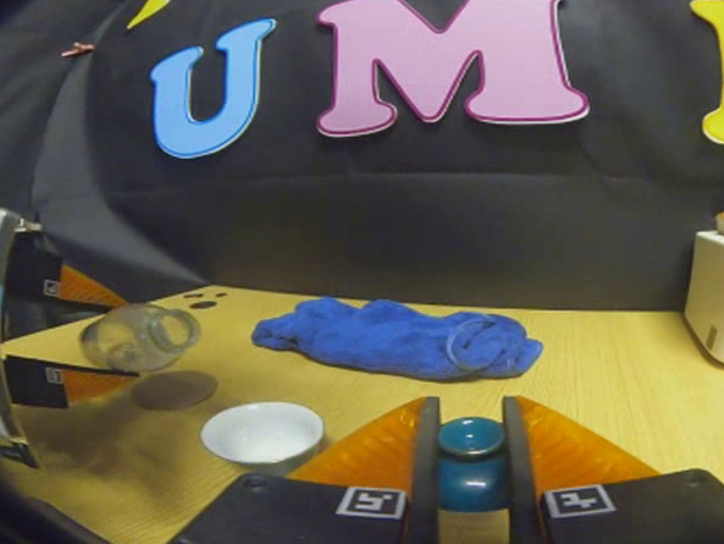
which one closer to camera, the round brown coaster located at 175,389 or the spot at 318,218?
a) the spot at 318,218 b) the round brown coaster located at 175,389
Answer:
b
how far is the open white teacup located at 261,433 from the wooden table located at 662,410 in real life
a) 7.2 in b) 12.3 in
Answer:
b
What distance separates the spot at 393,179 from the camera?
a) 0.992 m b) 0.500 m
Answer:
b
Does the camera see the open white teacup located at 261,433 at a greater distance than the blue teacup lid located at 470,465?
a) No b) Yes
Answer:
b
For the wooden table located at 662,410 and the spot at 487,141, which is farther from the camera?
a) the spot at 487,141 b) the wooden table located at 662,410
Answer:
a
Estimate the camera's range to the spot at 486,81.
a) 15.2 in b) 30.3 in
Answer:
a
